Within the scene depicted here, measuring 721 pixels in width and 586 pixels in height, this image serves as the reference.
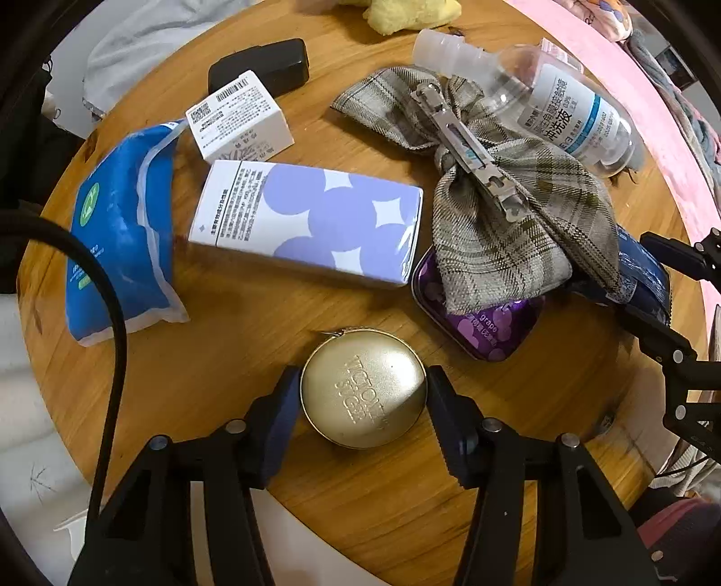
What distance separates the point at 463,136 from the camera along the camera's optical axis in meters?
0.115

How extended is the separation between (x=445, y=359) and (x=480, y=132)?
13.5 cm

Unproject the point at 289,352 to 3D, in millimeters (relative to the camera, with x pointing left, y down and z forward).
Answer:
(36, 28, 139)

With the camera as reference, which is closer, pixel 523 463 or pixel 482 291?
pixel 523 463

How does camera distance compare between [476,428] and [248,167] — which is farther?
[248,167]

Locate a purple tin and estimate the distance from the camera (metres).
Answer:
(481,325), 0.124 metres

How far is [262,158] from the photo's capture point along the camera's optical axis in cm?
13.7

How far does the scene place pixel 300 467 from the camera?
0.138 m

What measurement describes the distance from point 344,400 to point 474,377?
0.075 metres

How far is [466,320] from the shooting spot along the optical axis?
0.125 metres

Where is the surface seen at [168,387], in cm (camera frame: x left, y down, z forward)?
(12.0, 5.6, 13.7)

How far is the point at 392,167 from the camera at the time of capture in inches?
5.61

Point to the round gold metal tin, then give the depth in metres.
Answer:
(363, 387), 0.116 metres

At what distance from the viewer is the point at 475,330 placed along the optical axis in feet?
0.407

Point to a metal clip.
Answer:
(490, 180)

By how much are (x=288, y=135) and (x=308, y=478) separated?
7.81 inches

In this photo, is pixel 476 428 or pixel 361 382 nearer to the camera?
pixel 476 428

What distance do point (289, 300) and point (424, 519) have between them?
16.7 cm

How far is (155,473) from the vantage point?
49mm

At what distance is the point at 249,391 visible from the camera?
5.43 inches
